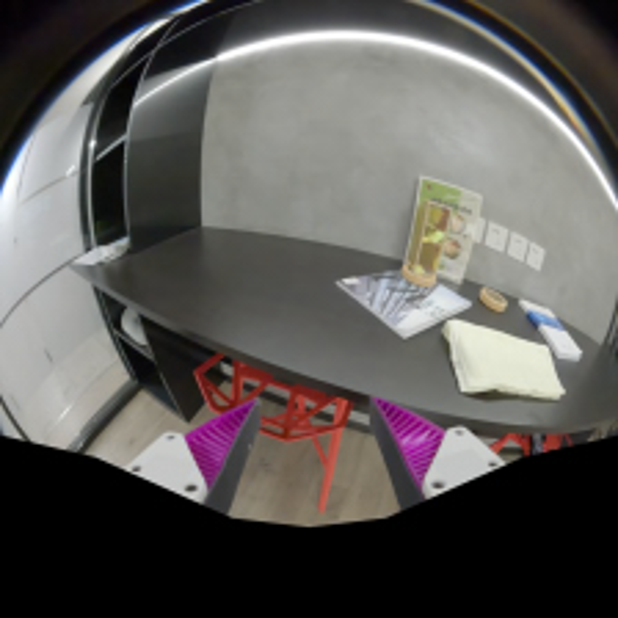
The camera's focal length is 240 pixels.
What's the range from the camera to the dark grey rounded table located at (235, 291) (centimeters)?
52.0
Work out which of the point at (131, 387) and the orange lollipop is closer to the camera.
no orange lollipop in view
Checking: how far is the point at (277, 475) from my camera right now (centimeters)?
101.1
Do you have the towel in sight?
yes
